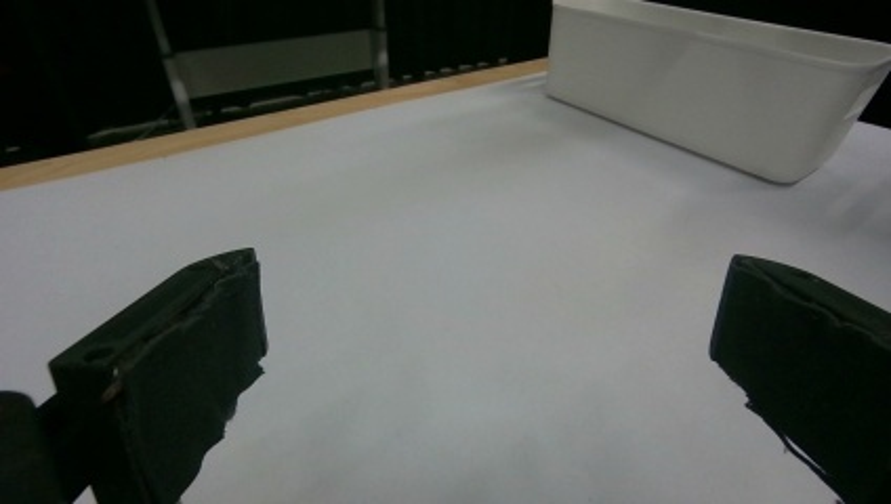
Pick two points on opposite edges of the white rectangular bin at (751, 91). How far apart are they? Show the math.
Real size ≈ 25.9 cm
Edges: (549, 64), (856, 117)
Size in pixels = √((856 - 549)² + (117 - 64)²) = 312 px
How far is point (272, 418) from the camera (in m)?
0.19
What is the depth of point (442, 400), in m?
0.20
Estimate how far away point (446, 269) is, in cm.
26.9
